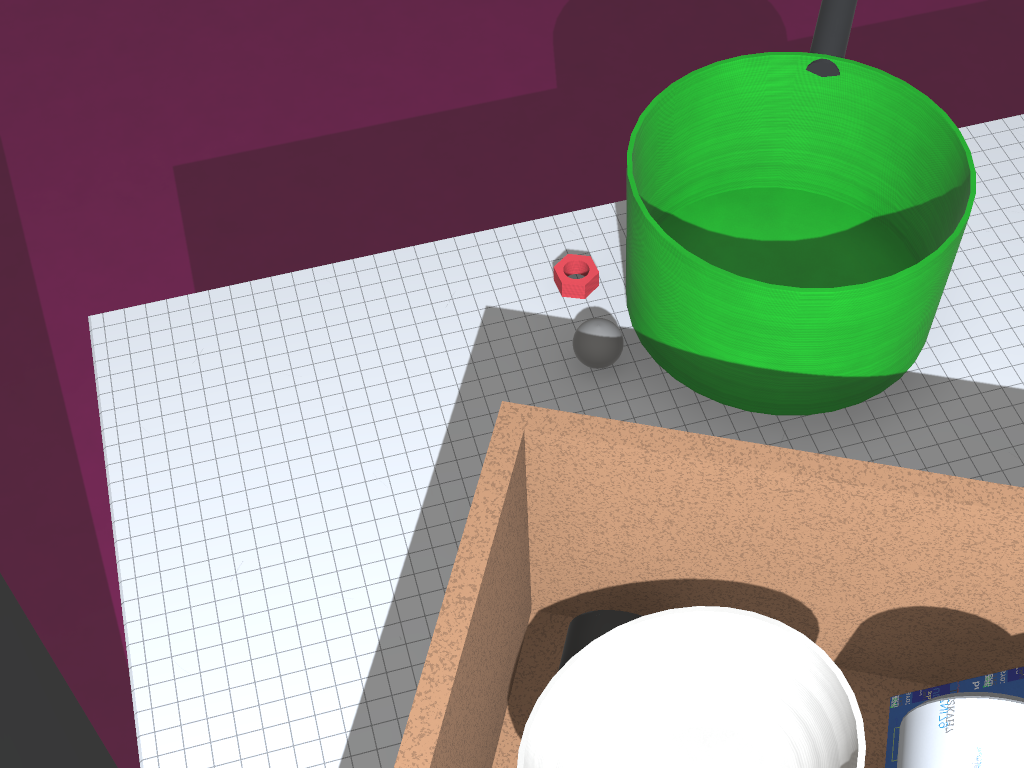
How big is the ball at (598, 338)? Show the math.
Real span: about 3.0 cm
Edge pixels: (598, 318), (598, 368)
Span in the image = 368 - 318 = 50 px
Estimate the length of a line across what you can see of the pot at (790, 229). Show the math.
Real span: about 22.3 cm
Edge pixels: (630, 317), (962, 136)
Span in the image = sqrt((962 - 630)^2 + (317 - 136)^2) = 378 px
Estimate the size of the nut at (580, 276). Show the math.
Real span: about 2.8 cm
Edge pixels: (554, 276), (598, 276)
Span in the image = 598 - 554 = 44 px
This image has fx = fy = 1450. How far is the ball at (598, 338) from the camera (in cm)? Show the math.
Distance = focal length * real span / span in the image = 1450 * 3.0 / 50 = 87.0 cm
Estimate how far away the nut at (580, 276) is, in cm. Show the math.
Distance = focal length * real span / span in the image = 1450 * 2.8 / 44 = 92.3 cm
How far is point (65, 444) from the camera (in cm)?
202.2
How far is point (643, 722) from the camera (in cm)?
68.4
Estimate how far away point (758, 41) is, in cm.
250.9
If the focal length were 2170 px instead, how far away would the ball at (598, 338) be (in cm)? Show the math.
Distance = focal length * real span / span in the image = 2170 * 3.0 / 50 = 130.2 cm
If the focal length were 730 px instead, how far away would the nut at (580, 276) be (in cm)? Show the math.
Distance = focal length * real span / span in the image = 730 * 2.8 / 44 = 46.5 cm
